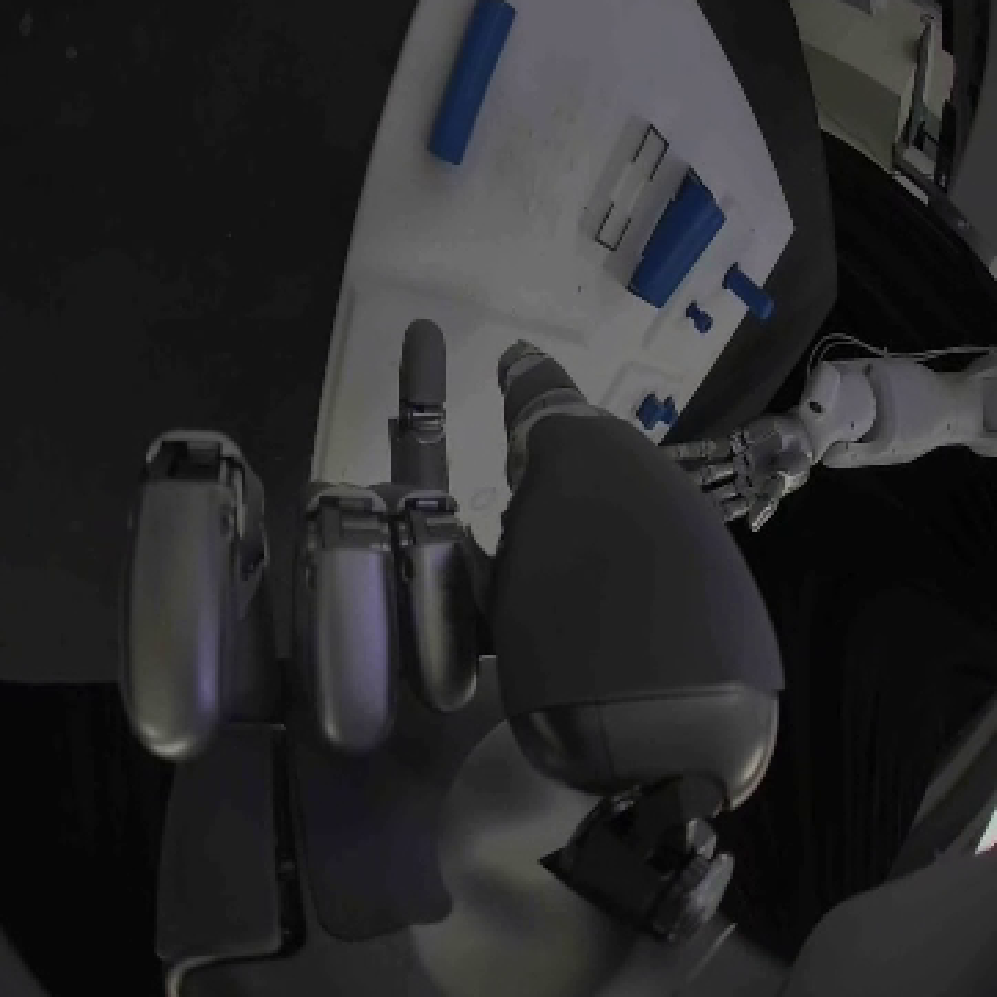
* **max dimension of the blue block at (692, 216):** 0.064 meters
